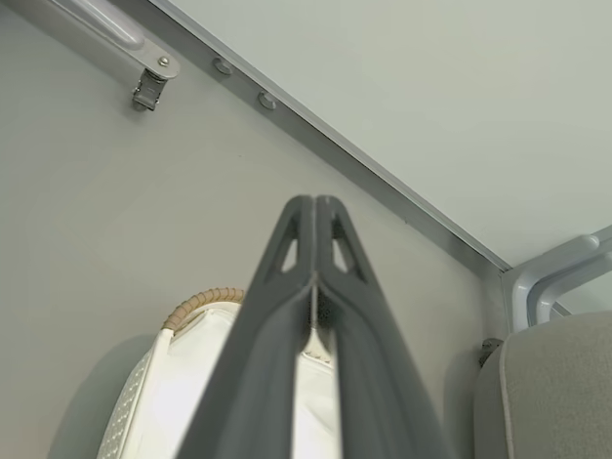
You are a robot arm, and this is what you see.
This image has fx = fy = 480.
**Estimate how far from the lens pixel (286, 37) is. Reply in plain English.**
The range from the camera to pixel (286, 37) is 660 mm.

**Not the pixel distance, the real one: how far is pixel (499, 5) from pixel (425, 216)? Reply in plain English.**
The distance separating pixel (499, 5) and pixel (425, 216) is roughly 455 mm.

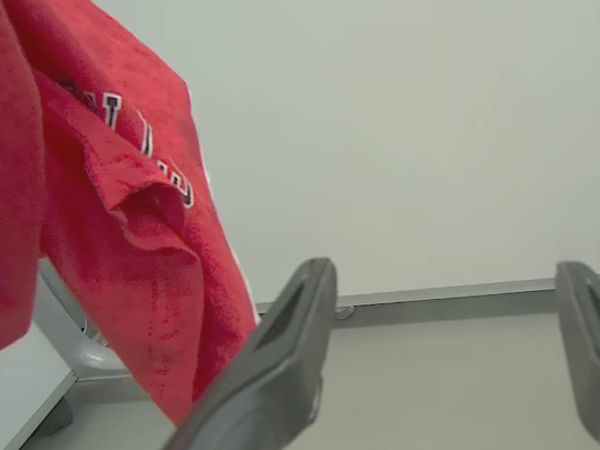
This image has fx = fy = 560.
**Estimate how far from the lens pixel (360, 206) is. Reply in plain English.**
The range from the camera to pixel (360, 206) is 761 mm.

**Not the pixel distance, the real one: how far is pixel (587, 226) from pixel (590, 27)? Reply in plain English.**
The distance separating pixel (587, 226) and pixel (590, 27) is roughly 253 mm.

